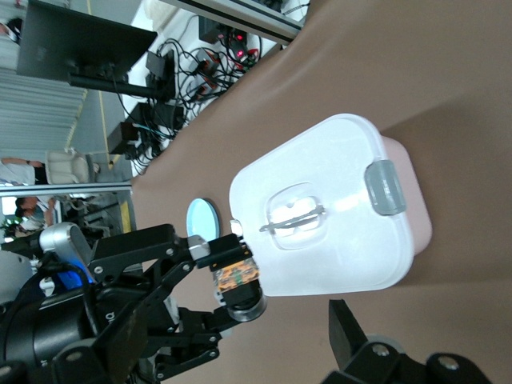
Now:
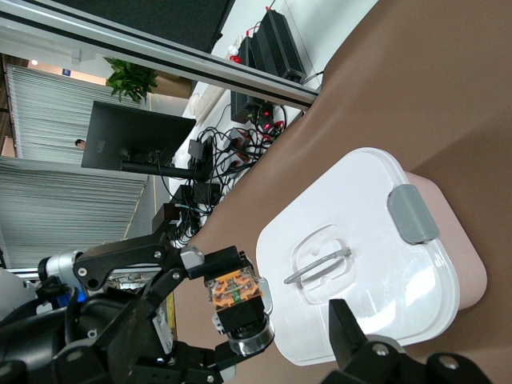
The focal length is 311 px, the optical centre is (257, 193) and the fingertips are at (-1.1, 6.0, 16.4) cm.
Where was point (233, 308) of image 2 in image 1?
[235, 289]
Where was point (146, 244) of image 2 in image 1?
[157, 243]
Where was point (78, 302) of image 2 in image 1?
[91, 287]
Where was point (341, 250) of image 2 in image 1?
[315, 208]
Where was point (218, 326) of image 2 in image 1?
[222, 301]
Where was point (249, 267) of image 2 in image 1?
[251, 258]
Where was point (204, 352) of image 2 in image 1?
[204, 315]
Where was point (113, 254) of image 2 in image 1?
[126, 253]
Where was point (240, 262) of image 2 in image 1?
[243, 253]
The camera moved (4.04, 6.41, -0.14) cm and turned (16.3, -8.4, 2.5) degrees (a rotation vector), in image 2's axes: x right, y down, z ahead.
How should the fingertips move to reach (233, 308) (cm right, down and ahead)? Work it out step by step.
In image 1: (235, 289)
Lens distortion: small
With the camera's turn undone = (235, 289) rotated by (-16.3, 8.4, -2.5) degrees = (288, 399)
Parallax in y = 399 - 308 = 91 px
Pixels from centre = 399 - 193 = 206 px
Depth = (focal length * move down - pixels from centre * move ahead) / parallax = (311 * 6.41 - 206 * (-0.14)) / 91 = (1993.51 - (-28.84)) / 91 = 2022.35 / 91 = 22.2 cm
Right of the camera = (x - centre x) * depth / focal length = (233 - 257) * 22.2 / 311 = -1.7 cm
Down from the camera = (y - centre y) * depth / focal length = (308 - 193) * 22.2 / 311 = 8.2 cm
From the fingertips = (right, down, depth) - fingertips = (-1.7, 8.2, 22.2) - (-1.1, 6.0, 16.4) = (-0.6, 2.2, 5.8) cm
Between the fingers? no
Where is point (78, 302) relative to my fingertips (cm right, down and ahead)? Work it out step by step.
In image 1: (91, 287)
Lens distortion: small
With the camera's turn undone = (91, 287) rotated by (-16.3, 8.4, -2.5) degrees = (134, 392)
Parallax in y = 392 - 302 = 90 px
Pixels from centre = 392 - 193 = 199 px
Depth = (focal length * move down - pixels from centre * move ahead) / parallax = (311 * 6.41 - 199 * (-0.14)) / 90 = (1993.51 - (-27.86)) / 90 = 2021.37 / 90 = 22.5 cm
Right of the camera ≈ -13.2 cm
Down from the camera ≈ 8.0 cm
From the fingertips = (right, down, depth) - fingertips = (-13.2, 8.0, 22.5) - (-1.1, 6.0, 16.4) = (-12.1, 2.0, 6.1) cm
Between the fingers? no
